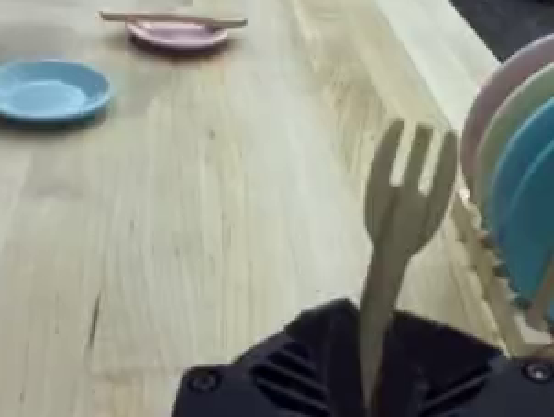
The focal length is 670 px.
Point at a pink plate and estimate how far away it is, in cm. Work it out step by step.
Location: (186, 37)
Opposite edges: (134, 36), (228, 36)
Apparent size = 228 − 134 = 94 px
True size ≈ 6.9 cm
Depth = focal length × true size / apparent size = 670 × 6.9 / 94 = 49.2 cm
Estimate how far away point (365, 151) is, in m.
0.443
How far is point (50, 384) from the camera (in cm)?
26.2
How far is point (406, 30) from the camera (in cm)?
63.0
